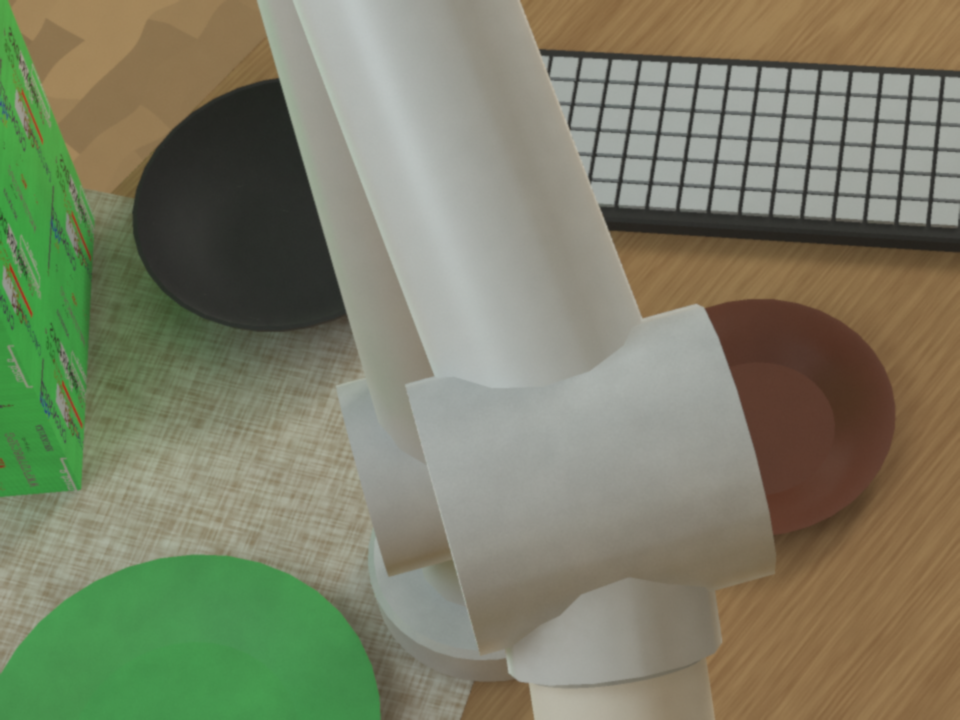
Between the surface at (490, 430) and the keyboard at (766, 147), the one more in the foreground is the surface at (490, 430).
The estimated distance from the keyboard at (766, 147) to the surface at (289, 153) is 1.0 feet.
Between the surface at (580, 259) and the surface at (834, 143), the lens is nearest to the surface at (580, 259).
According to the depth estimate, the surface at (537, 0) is 6.5 feet from the camera.
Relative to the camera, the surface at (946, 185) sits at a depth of 6.0 feet.
